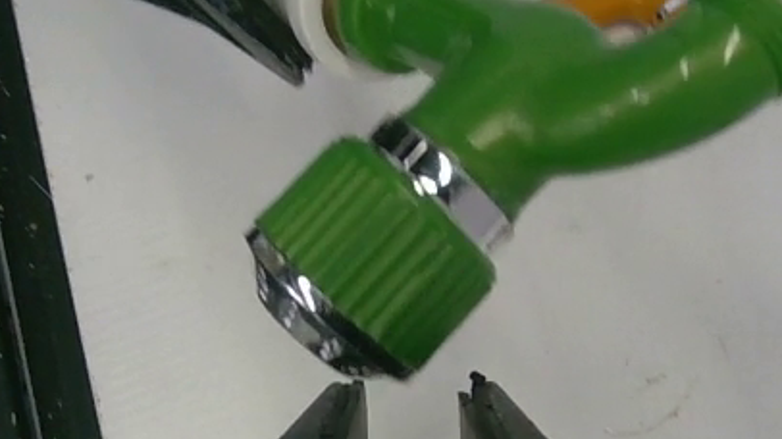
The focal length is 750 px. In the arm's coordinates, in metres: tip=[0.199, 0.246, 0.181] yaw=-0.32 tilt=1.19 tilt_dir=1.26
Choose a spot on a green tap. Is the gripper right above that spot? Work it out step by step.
Green tap: pixel (372, 264)
Going straight down, the gripper lands at: (413, 402)
Offset right in the picture ≈ -0.005 m
Offset up in the picture ≈ 0.013 m
Picture right, in the arm's axes = (cos(yaw), sin(yaw)) = (cos(-0.32), sin(-0.32)) = (0.949, -0.315)
Picture up, in the arm's axes = (-sin(yaw), cos(yaw)) = (0.315, 0.949)
Move = offset right × picture right + offset up × picture up = -0.005 × (0.949, -0.315) + 0.013 × (0.315, 0.949) = (-0.001, 0.014) m
Target = tip + move = (0.199, 0.246) + (-0.001, 0.014) = (0.198, 0.260) m
Length of the move = √((-0.001)² + 0.014²) = 0.014 m
Lined up (within 0.02 m)? 0.014 < 0.02, so yes
